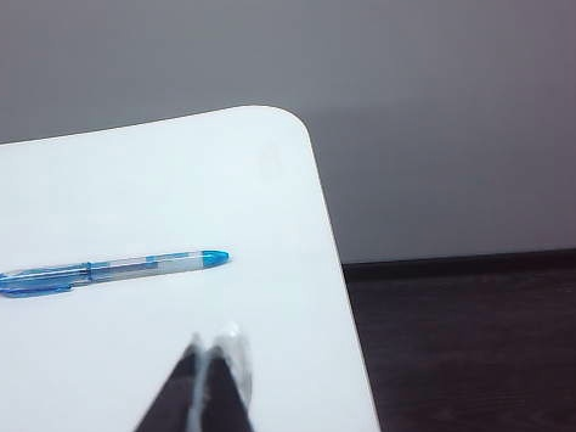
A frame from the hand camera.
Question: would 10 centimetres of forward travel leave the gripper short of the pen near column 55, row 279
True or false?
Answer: true

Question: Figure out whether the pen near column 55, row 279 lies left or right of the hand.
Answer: left

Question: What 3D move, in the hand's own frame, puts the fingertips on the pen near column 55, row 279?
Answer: left 12.0 centimetres, then down 17.7 centimetres, then forward 19.2 centimetres

